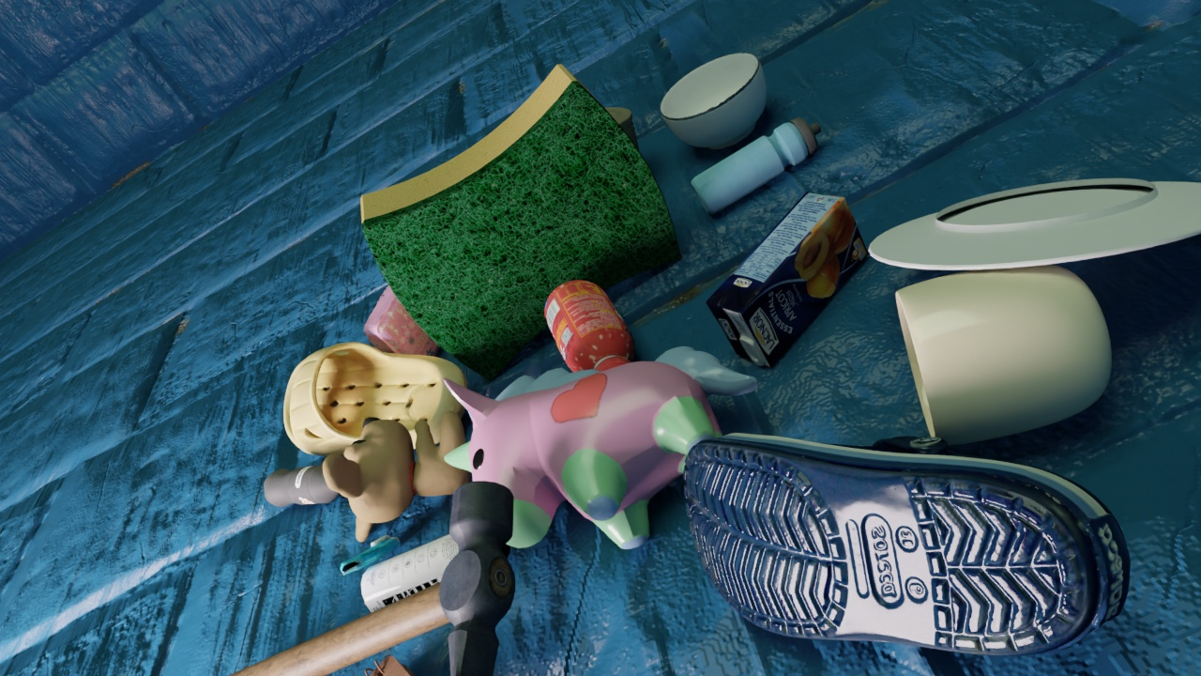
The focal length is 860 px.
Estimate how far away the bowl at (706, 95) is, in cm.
91.5
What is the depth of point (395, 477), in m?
0.664
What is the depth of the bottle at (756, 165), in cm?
82.1
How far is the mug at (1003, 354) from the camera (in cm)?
50.0
